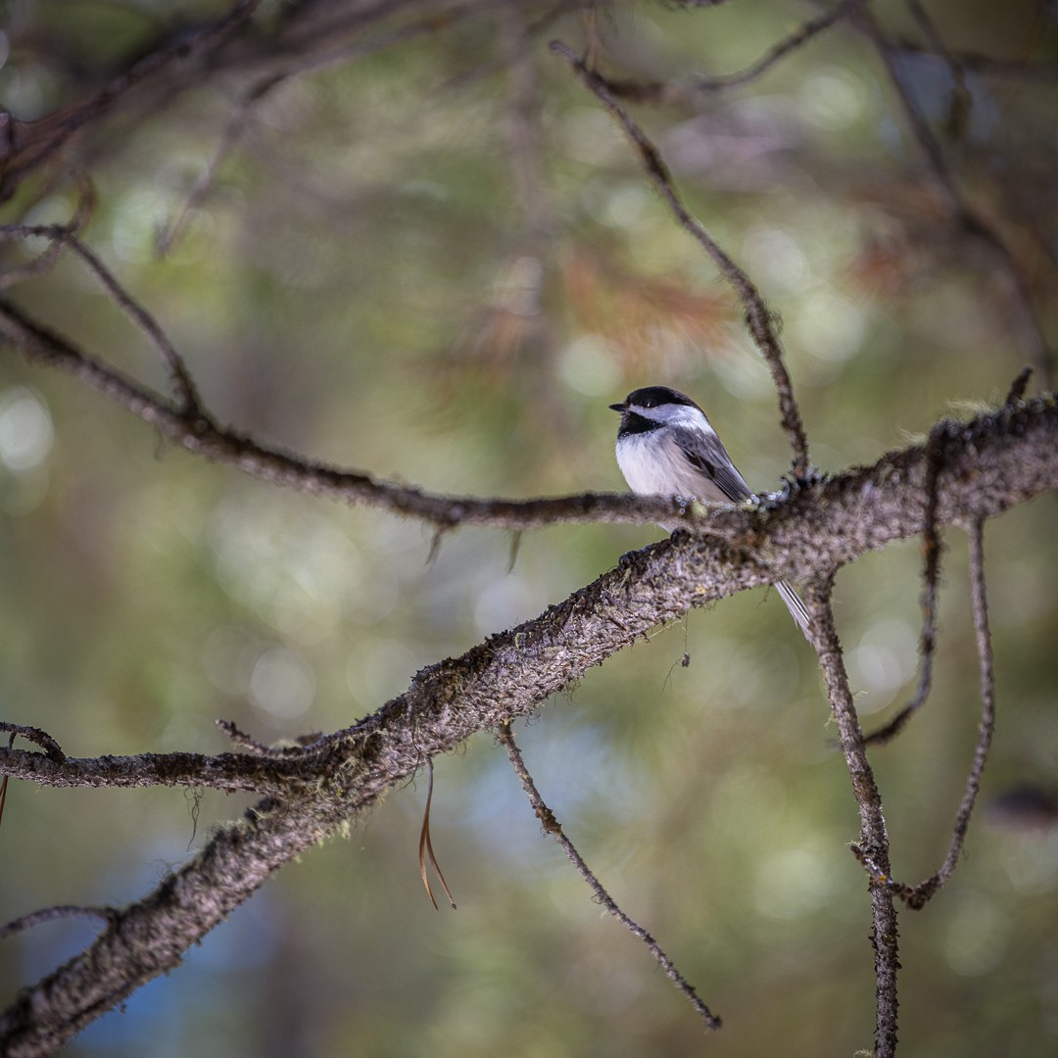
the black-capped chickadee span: 15.0 centimeters.
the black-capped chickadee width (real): 4.9 centimeters.
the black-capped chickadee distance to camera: 72.6 centimeters.
